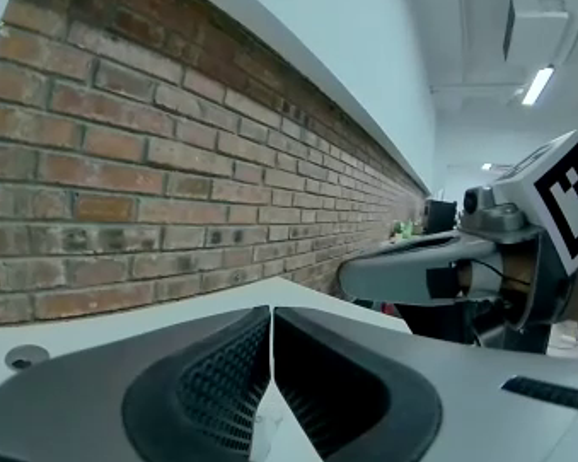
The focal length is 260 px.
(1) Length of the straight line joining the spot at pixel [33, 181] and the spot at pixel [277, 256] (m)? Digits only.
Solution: 0.72
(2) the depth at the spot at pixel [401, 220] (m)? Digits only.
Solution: 2.86
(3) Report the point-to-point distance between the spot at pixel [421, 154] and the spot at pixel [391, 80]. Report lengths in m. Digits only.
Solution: 1.72
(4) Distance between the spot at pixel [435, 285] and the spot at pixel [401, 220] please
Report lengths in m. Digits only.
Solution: 2.98
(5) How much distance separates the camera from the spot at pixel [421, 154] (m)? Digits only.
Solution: 2.71
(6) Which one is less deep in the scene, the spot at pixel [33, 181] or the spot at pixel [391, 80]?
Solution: spot at pixel [33, 181]
